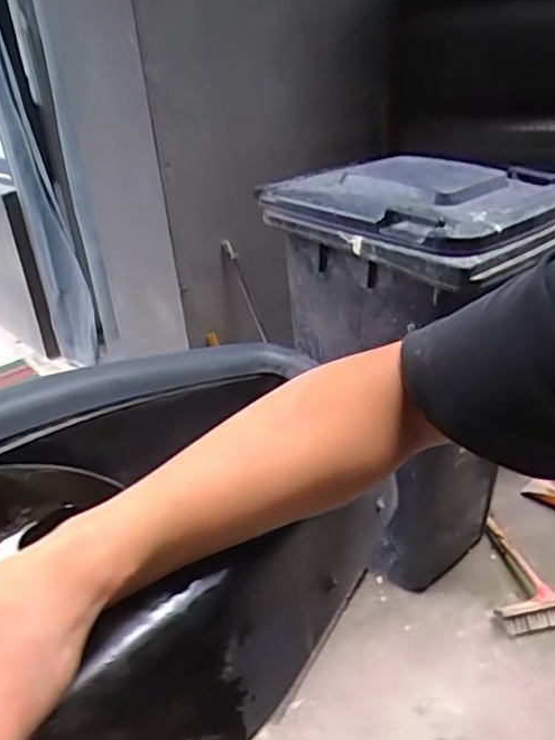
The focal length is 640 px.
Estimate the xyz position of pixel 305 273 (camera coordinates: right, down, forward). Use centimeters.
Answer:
(6.2, -21.2, 140.7)

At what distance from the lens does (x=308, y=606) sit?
1.323 feet

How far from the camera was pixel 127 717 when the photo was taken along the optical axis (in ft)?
0.889

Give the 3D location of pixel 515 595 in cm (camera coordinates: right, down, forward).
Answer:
(62.7, 59.5, 162.8)

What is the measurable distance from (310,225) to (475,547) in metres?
1.028

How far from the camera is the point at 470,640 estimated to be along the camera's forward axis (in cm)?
152.6

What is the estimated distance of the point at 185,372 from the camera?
50.7cm

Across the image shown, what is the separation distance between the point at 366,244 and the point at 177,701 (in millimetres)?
1013

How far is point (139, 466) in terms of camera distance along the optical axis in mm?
462

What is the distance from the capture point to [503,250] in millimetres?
1144

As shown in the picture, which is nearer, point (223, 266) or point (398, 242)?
point (398, 242)

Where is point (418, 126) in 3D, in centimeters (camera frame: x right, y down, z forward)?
(34.4, -59.1, 157.0)

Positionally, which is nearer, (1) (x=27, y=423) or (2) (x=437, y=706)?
(1) (x=27, y=423)

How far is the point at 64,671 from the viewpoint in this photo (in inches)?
9.33

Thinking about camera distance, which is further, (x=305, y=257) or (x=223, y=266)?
(x=223, y=266)

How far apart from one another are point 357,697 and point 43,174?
2054 millimetres

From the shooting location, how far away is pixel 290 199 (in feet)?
4.502

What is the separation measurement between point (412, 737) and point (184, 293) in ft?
4.130

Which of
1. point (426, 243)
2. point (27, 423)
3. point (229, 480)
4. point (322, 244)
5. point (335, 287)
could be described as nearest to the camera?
point (229, 480)

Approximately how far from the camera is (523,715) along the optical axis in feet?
4.435

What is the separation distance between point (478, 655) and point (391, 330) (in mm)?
836

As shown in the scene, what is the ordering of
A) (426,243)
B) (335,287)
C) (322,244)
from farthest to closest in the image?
(335,287) > (322,244) > (426,243)
